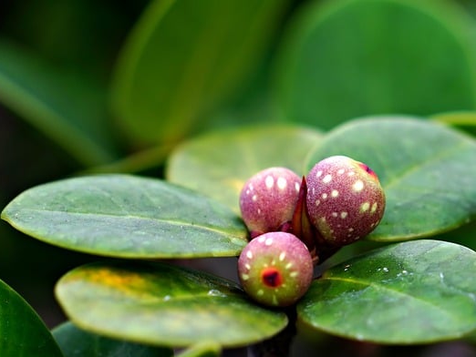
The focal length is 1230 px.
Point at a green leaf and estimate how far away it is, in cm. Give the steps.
Pixel: (128, 219)
Edge pixels: (5, 208), (244, 229)
Size in pixels = sqrt((244 - 5)^2 + (229 - 208)^2) = 240 px
True size: about 3.2 cm
Distance from the camera = focal length * true size / size in pixels = 1230 * 3.2 / 240 = 16.4 cm
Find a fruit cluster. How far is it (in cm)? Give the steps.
Pixel: (304, 223)
Edge pixels: (242, 283), (366, 165)
Size in pixels = sqrt((366 - 242)^2 + (283 - 165)^2) = 171 px
True size: about 2.3 cm
Distance from the camera = focal length * true size / size in pixels = 1230 * 2.3 / 171 = 16.5 cm
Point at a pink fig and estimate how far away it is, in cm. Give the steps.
Pixel: (343, 199)
Edge pixels: (337, 156), (349, 243)
Size in pixels = sqrt((349 - 337)^2 + (243 - 156)^2) = 88 px
True size: about 1.2 cm
Distance from the camera = focal length * true size / size in pixels = 1230 * 1.2 / 88 = 16.8 cm
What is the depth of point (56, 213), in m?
0.161
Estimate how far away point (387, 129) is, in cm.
19.2
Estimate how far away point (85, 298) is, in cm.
14.4
